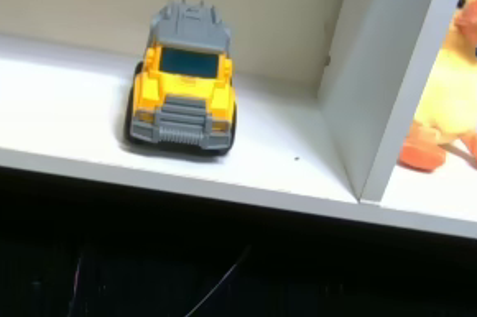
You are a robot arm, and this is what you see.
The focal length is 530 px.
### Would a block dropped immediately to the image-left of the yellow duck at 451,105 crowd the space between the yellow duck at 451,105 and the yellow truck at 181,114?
yes

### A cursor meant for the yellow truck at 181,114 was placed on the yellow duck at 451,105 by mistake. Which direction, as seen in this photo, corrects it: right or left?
left

